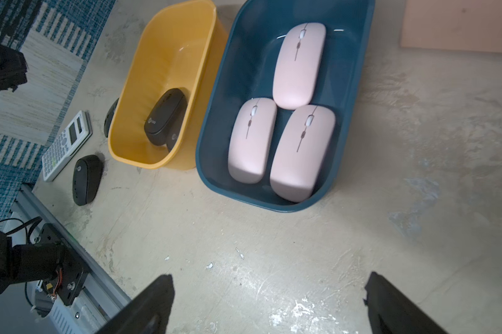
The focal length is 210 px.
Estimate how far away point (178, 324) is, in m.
0.287
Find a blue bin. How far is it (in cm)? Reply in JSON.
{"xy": [277, 8], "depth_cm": 27.4}
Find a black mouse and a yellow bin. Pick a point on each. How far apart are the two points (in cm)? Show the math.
Black mouse: at (88, 166), depth: about 41.3 cm
Yellow bin: at (182, 44), depth: about 39.5 cm
Difference in the image plane: about 28.7 cm
Depth difference = 41.3 - 39.5 = 1.8 cm
Total distance = sqrt(difference in the image plane^2 + depth difference^2) = sqrt(28.7^2 + 1.8^2) = 28.8 cm
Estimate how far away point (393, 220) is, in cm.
21.2
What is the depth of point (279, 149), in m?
0.252
